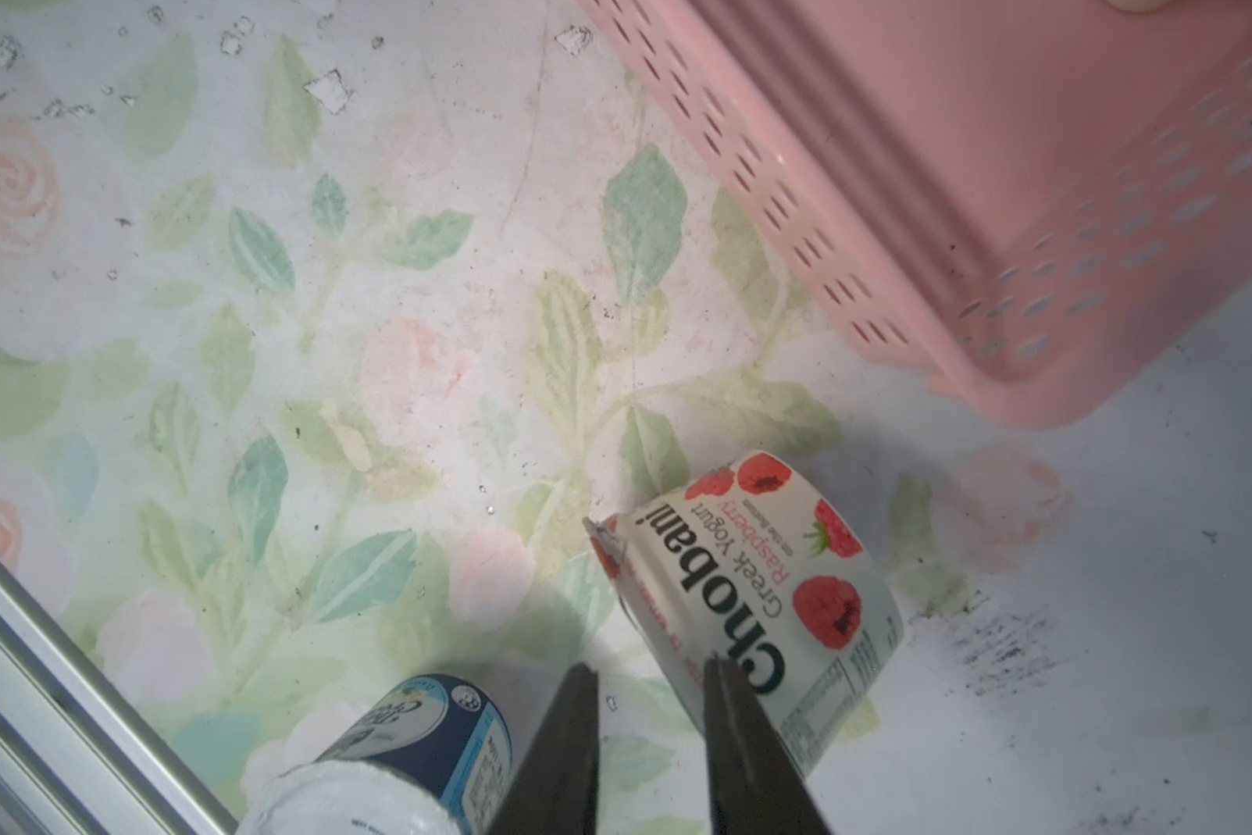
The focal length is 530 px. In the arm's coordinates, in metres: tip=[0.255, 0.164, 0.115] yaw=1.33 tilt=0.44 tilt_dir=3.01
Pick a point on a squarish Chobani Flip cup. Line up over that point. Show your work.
Squarish Chobani Flip cup: pixel (743, 572)
Where the gripper would land: (656, 517)
Error right in the image ~ 0.023 m
Error up in the image ~ 0.009 m, after correcting for the viewing angle (in raw pixels, the point is below the landing spot)
Image right, in the arm's axes = (cos(yaw), sin(yaw)) = (cos(1.33), sin(1.33)) = (0.238, 0.971)
Image up, in the arm's axes = (-sin(yaw), cos(yaw)) = (-0.971, 0.238)
Move = error right * image right + error up * image up = 0.023 * (0.238, 0.971) + 0.009 * (-0.971, 0.238) = (-0.003, 0.024) m
Goal = tip + move = (0.255, 0.164) + (-0.003, 0.024) = (0.252, 0.188) m
Distance to move = sqrt((-0.003)**2 + 0.024**2) = 0.024 m
Lined up before moving (within 0.02 m)? 0.024 >= 0.02, so no
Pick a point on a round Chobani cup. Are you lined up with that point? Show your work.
Round Chobani cup: pixel (415, 774)
Where the gripper would land: (656, 517)
Error right in the image ~ -0.065 m
Error up in the image ~ -0.054 m
Image right, in the arm's axes = (cos(yaw), sin(yaw)) = (cos(1.33), sin(1.33)) = (0.238, 0.971)
Image up, in the arm's axes = (-sin(yaw), cos(yaw)) = (-0.971, 0.238)
Move = error right * image right + error up * image up = -0.065 * (0.238, 0.971) + (-0.054) * (-0.971, 0.238) = (0.037, -0.076) m
Goal = tip + move = (0.255, 0.164) + (0.037, -0.076) = (0.292, 0.088) m
Distance to move = sqrt(0.037**2 + (-0.076)**2) = 0.085 m
Lined up (within 0.02 m)? 0.085 >= 0.02, so no
